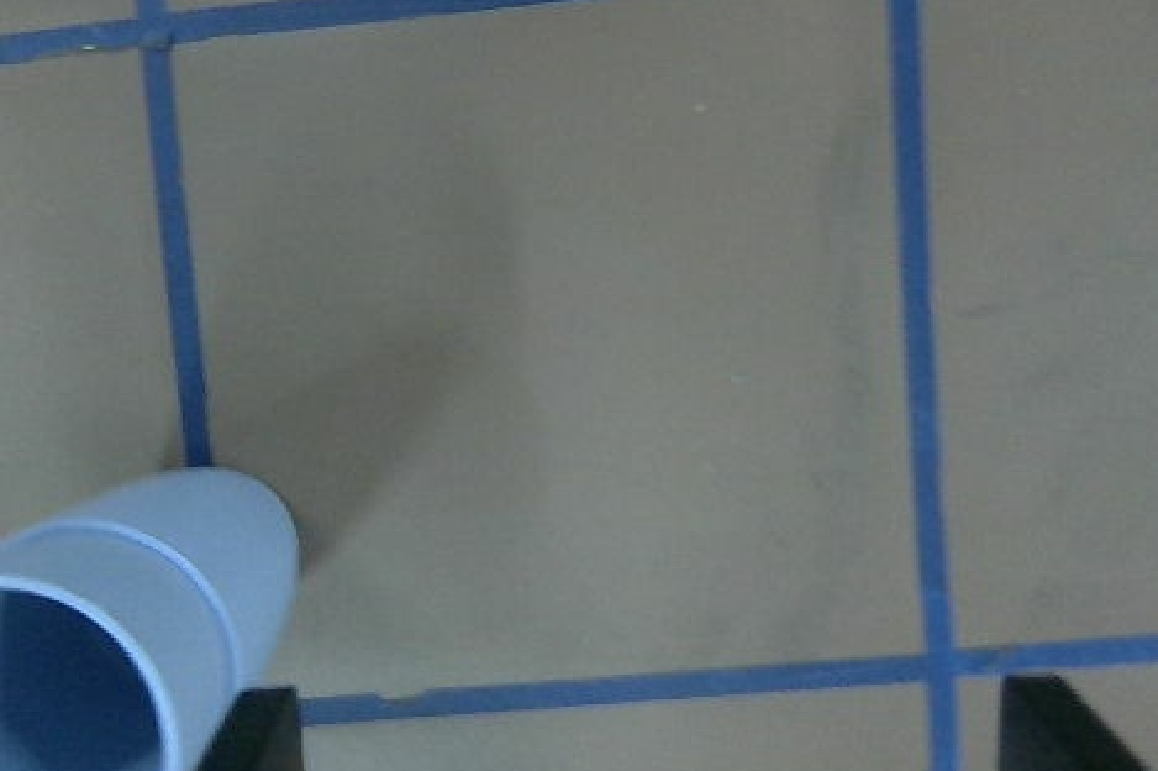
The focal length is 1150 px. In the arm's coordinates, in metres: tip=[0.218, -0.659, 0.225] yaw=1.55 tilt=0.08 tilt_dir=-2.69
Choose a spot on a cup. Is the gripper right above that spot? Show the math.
Cup: pixel (23, 712)
Where the gripper would land: (626, 449)
Error right in the image: about -0.171 m
Error up in the image: about -0.059 m
Image right, in the arm's axes = (cos(yaw), sin(yaw)) = (cos(1.55), sin(1.55)) = (0.021, 1.000)
Image up, in the arm's axes = (-sin(yaw), cos(yaw)) = (-1.000, 0.021)
Move = error right * image right + error up * image up = -0.171 * (0.021, 1.000) + (-0.059) * (-1.000, 0.021) = (0.055, -0.172) m
Target = tip + move = (0.218, -0.659) + (0.055, -0.172) = (0.273, -0.831) m
Distance to move = sqrt(0.055^2 + (-0.172)^2) = 0.181 m
Lined up (within 0.02 m)? 0.181 >= 0.02, so no
